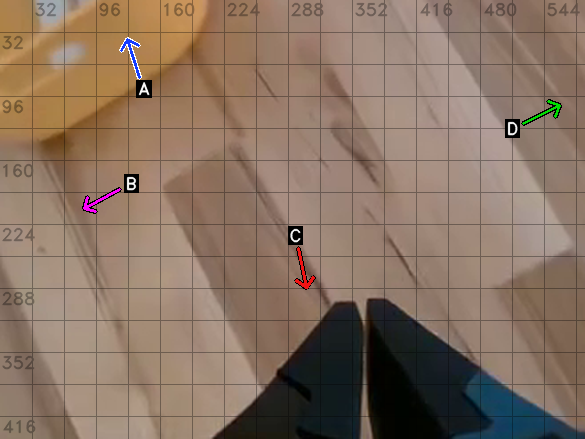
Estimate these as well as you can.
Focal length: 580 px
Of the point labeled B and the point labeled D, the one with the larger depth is the point labeled B.
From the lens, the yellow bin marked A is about 208 mm away.
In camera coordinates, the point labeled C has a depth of 230 mm.
